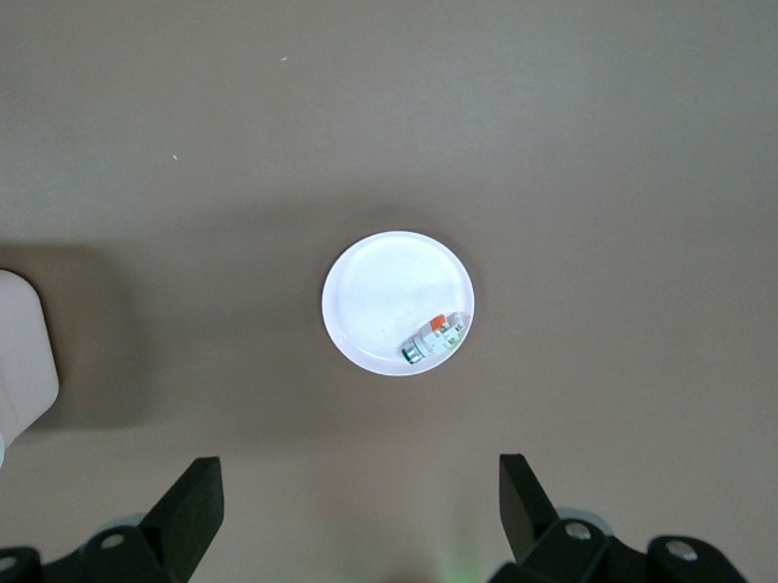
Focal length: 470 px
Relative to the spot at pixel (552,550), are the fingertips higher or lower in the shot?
The fingertips are higher in the shot.
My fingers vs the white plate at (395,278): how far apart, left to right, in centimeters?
Roughly 2.0 cm to the right.
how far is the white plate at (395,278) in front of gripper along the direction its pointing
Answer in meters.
Approximately 0.421 m.
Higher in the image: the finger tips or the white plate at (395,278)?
In the image, the white plate at (395,278) appears higher than the finger tips.
